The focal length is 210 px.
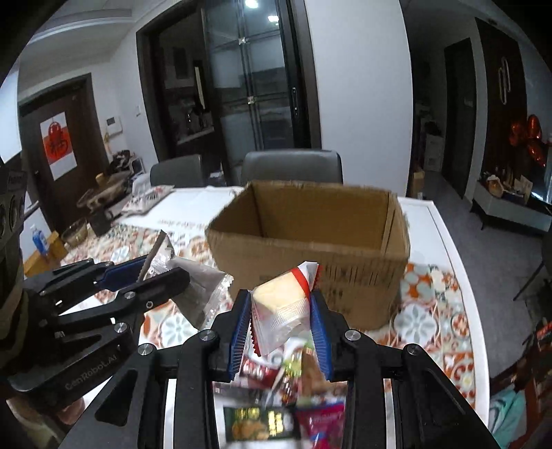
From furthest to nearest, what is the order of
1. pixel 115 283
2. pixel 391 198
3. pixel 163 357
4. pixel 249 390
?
pixel 391 198
pixel 249 390
pixel 115 283
pixel 163 357

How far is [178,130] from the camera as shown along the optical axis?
2.426 metres

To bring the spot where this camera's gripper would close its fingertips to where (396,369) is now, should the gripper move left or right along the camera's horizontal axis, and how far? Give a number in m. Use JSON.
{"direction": "right", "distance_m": 0.041}

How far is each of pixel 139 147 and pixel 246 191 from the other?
2.169 m

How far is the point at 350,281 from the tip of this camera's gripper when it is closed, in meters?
0.110

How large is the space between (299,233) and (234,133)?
1.460 meters

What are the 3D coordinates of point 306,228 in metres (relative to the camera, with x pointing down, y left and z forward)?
(-0.017, -0.047, 0.369)

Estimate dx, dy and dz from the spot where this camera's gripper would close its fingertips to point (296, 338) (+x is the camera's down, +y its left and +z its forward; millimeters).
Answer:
(106, -24, 148)

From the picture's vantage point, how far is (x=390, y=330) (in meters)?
0.259

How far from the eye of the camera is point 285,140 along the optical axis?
4.706 feet

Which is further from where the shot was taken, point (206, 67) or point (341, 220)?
point (206, 67)

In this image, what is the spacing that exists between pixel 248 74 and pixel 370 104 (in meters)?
0.868

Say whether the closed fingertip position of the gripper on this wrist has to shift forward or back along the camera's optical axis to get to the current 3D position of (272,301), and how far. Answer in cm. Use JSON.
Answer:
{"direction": "back", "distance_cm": 2.1}

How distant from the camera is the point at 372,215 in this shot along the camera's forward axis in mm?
309

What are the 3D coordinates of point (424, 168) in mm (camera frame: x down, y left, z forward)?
(-1108, -2315, 2699)

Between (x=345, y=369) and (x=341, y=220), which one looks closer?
(x=345, y=369)

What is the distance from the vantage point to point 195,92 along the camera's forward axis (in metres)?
2.552

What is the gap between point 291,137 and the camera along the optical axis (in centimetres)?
140.6

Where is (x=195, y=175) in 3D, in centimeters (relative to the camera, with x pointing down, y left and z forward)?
(-28.9, 38.8, 90.6)

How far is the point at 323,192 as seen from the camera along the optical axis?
316 millimetres

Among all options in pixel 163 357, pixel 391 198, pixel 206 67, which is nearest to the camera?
pixel 163 357

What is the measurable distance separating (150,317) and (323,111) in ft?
4.365

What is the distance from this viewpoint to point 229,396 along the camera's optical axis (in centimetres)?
21.2

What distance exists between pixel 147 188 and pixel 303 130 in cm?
106.3

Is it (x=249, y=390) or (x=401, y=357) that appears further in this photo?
(x=249, y=390)

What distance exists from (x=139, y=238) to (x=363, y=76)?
136.6cm

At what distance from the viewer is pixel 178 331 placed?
11.76 inches
